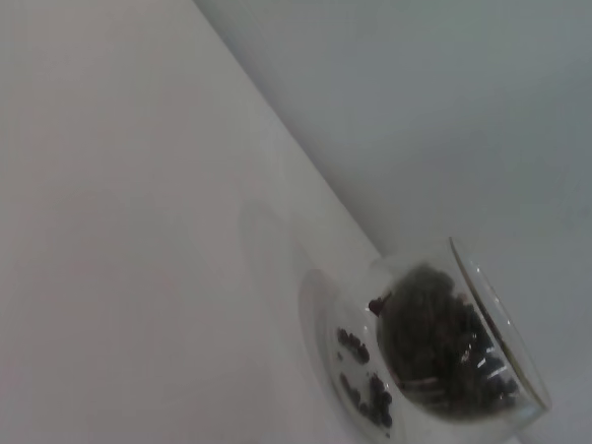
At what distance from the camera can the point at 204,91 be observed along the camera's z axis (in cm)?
33.0

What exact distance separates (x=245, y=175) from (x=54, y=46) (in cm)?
12.5

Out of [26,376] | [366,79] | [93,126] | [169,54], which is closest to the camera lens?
[26,376]

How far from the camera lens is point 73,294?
0.515 feet

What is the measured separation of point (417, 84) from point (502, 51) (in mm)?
58

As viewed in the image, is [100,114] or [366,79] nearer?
[100,114]

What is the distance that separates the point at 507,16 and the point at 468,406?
27.0 centimetres

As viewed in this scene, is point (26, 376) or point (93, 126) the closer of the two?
point (26, 376)

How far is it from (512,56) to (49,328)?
373mm

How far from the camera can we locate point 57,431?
0.427 ft

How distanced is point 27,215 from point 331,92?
31.6 centimetres

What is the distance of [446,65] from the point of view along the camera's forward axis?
0.430m

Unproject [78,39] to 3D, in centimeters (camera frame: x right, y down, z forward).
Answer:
(-8.2, -6.9, 23.4)

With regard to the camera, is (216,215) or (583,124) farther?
(583,124)

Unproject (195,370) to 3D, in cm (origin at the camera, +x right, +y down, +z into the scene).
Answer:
(-3.0, 4.5, 18.7)

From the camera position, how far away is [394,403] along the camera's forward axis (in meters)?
0.298

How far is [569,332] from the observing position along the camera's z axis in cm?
58.4

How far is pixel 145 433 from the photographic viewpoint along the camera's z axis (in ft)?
0.504

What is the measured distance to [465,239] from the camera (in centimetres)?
52.7

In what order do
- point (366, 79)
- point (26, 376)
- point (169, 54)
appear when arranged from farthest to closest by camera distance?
point (366, 79) > point (169, 54) > point (26, 376)

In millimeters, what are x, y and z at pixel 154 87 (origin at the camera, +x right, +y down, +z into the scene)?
(-62, -59, 274)

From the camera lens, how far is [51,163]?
0.584 ft

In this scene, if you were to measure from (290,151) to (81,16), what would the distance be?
205 mm
